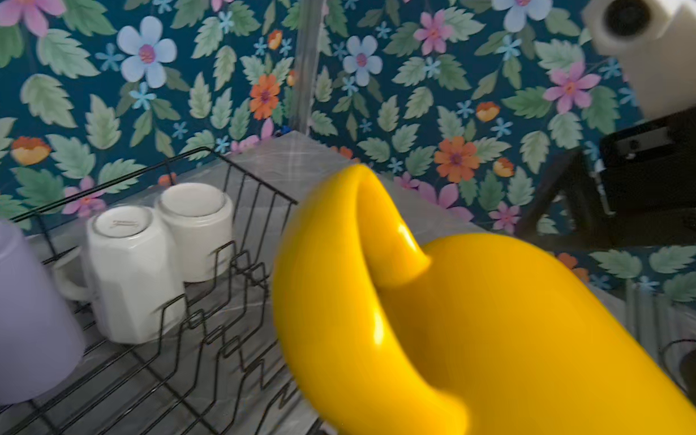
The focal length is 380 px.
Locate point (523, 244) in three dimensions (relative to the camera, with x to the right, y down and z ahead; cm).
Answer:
(3.7, 0.5, 7.8)

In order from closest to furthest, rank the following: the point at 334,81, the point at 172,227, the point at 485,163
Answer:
the point at 172,227 → the point at 485,163 → the point at 334,81

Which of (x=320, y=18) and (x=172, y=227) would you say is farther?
(x=320, y=18)

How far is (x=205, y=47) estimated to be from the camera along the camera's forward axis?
61.6cm

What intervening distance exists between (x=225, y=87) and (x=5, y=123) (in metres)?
0.320

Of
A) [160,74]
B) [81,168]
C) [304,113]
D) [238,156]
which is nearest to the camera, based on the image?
[81,168]

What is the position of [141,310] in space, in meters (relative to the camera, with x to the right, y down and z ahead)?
(-0.190, 0.081, 0.352)

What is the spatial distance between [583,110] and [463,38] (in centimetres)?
21.7

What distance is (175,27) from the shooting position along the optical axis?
56.3 cm

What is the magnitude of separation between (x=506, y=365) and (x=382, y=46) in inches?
29.09

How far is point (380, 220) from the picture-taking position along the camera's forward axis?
73mm

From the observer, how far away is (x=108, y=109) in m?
0.527

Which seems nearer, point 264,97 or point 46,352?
point 46,352

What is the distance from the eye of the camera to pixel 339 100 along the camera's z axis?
0.816 meters

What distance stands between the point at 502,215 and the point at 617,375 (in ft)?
2.306

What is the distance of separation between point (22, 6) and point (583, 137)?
73.5cm

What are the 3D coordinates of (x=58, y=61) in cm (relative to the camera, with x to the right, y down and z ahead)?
(-33.7, -17.0, 45.7)

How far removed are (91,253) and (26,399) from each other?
0.435 ft

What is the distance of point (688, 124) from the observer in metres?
0.193

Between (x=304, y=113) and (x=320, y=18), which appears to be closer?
(x=320, y=18)

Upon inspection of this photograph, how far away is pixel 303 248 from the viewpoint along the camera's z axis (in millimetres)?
56

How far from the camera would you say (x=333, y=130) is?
855mm

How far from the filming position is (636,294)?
64.1cm
